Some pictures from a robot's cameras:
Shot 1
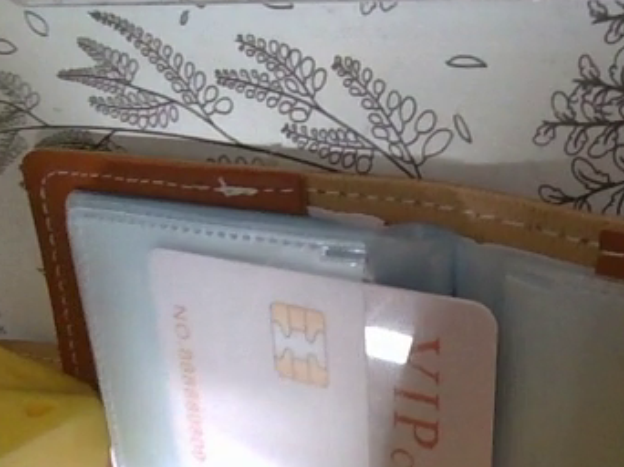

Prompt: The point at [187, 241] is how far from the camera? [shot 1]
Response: 10.4 centimetres

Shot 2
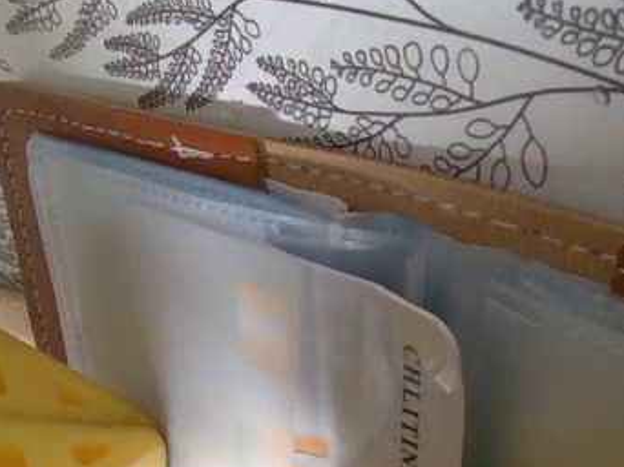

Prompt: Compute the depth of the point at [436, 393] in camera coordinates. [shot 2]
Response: 7.4 centimetres

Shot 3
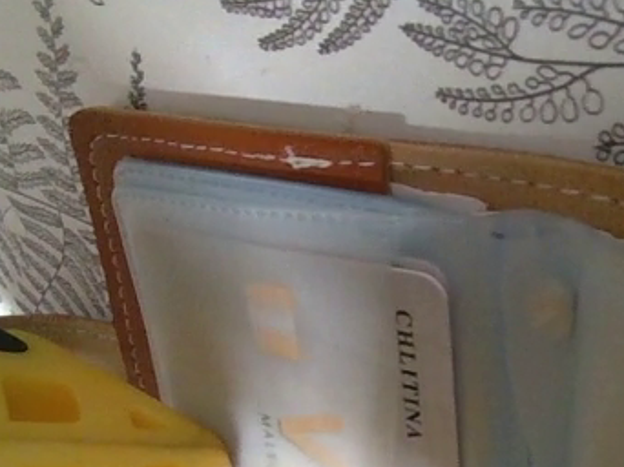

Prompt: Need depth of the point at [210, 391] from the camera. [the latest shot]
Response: 10.9 centimetres

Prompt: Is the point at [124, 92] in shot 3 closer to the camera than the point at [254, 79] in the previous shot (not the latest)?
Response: no

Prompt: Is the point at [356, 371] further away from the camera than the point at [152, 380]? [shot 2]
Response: no

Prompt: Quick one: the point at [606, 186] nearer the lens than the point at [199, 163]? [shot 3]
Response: yes

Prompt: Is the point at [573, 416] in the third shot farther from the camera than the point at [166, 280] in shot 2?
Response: no

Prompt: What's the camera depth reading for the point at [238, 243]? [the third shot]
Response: 9.4 centimetres

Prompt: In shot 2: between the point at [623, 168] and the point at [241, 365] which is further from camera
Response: the point at [241, 365]

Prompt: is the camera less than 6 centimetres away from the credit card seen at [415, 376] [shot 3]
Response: no

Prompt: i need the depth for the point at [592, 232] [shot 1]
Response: 7.8 centimetres

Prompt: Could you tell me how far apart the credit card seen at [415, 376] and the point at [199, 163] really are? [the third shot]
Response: 4.1 centimetres

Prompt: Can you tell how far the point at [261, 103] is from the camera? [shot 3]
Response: 9.5 centimetres

